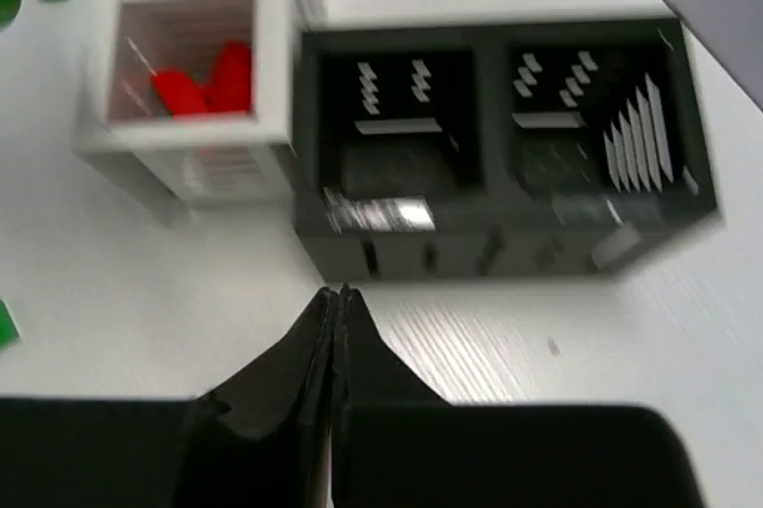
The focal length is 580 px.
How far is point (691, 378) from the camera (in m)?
0.355
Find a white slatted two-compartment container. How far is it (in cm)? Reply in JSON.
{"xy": [183, 6], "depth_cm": 30.7}
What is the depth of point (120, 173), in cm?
31.7
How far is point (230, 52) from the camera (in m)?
0.337
